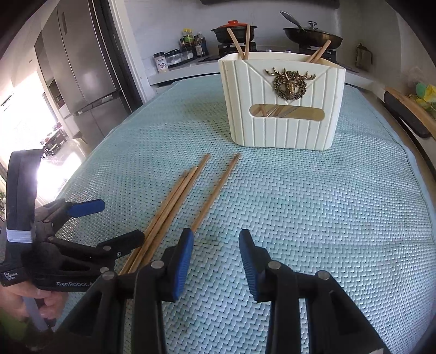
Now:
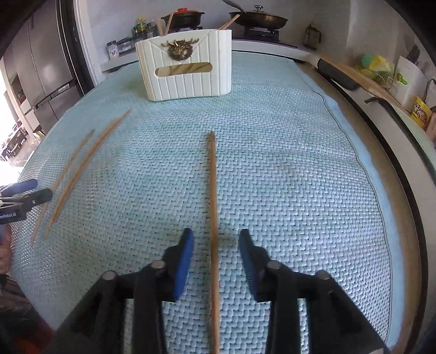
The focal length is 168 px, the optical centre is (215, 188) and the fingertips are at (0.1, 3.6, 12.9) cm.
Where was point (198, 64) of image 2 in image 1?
[308, 109]
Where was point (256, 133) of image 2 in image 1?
[371, 219]
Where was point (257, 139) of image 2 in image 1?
[373, 228]
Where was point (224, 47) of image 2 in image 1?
[340, 91]
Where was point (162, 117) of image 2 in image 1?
[265, 179]
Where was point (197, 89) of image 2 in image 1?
[300, 141]
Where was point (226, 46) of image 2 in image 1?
[341, 90]
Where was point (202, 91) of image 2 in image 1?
[306, 143]
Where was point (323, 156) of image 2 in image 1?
[414, 241]
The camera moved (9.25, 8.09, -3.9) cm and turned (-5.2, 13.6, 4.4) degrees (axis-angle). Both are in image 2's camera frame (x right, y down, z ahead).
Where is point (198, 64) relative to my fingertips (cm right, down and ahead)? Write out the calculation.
Match in image 1: (308, 109)
Lens distortion: too large to triangulate
Estimated depth ≈ 21.5 cm
Right of the camera ≈ -2.7 cm
Down from the camera ≈ -19.9 cm
Offset = (right, down, depth) − fingertips = (-2.7, -19.9, 21.5) − (0.1, 3.6, 12.9) = (-2.8, -23.5, 8.6) cm
Between the fingers? no
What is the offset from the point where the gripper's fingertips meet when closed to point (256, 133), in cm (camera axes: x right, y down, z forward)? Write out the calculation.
Match in image 1: (371, 219)
Lens distortion: too large to triangulate
Estimated depth ≈ 20.7 cm
Right of the camera ≈ 5.3 cm
Down from the camera ≈ -7.2 cm
Offset = (right, down, depth) − fingertips = (5.3, -7.2, 20.7) − (0.1, 3.6, 12.9) = (5.2, -10.8, 7.8) cm
Between the fingers? no
